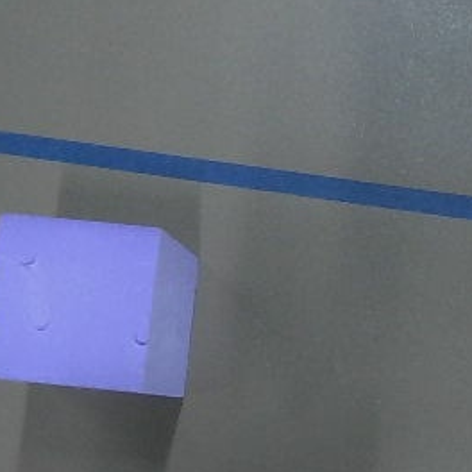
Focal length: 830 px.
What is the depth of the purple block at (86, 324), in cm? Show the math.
Physical size ≈ 6.0 cm
Endpoints: (80, 387), (97, 221)
Size in pixels = sqrt((97 - 80)^2 + (387 - 221)^2) = 167 px
Depth = focal length * physical size / size in pixels = 830 * 6.0 / 167 = 29.8 cm
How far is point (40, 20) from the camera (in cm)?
37.2
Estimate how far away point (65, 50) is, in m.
0.370
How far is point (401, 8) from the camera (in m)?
0.365
